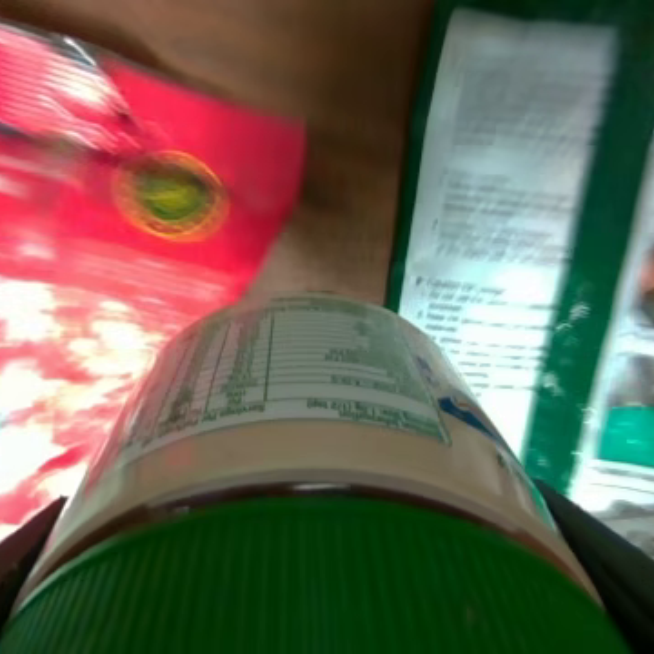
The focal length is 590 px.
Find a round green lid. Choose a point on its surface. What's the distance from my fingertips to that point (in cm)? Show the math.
Where the fingertips would meet: pixel (285, 540), depth ≈ 9.5 cm
Round green lid: pixel (311, 574), depth ≈ 4.8 cm
Ahead = object depth - fingertip depth = 4.8 - 9.5 = -4.7 cm
Right of the fingertips ≈ 0.2 cm
Down from the fingertips ≈ -1.5 cm
Distance = √(ahead² + right² + down²) = √((-4.7)² + 0.2² + (-1.5)²) = 4.9 cm
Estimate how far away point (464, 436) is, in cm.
7.0
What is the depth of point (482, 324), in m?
0.188
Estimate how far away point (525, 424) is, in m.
0.194
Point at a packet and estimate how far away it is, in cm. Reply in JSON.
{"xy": [108, 182], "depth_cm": 16.2}
